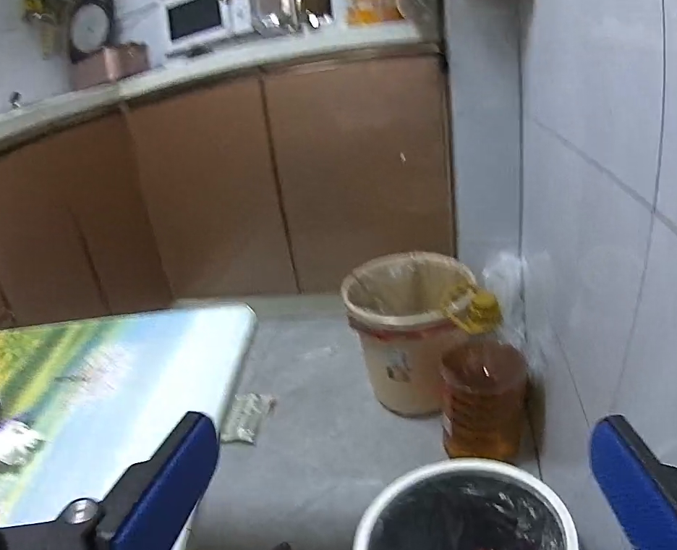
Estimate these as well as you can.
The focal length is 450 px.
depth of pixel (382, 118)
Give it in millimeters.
About 1044 millimeters from the camera.

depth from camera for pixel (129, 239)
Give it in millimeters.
Roughly 1213 millimeters.

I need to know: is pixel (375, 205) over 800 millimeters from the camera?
Yes

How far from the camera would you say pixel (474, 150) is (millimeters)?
I'd estimate 870 millimeters.

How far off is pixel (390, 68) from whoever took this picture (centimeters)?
Roughly 97.9 centimeters.

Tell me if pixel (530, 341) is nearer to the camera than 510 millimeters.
No

